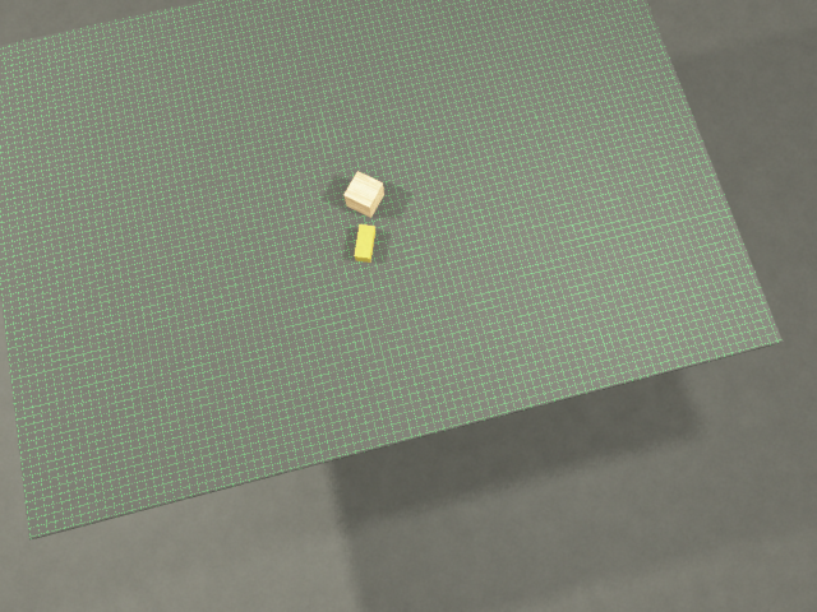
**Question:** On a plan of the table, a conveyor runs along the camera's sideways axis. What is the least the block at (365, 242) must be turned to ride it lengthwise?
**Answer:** Approx. 82°

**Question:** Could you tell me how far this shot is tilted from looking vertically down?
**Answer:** Approx. 14°

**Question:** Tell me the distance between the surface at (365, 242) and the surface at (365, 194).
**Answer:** Approx. 7.9 centimetres

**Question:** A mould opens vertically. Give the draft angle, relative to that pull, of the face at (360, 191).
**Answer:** Approx. 90°

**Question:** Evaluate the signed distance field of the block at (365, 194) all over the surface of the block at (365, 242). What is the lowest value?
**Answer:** Approx. 2.3 centimetres

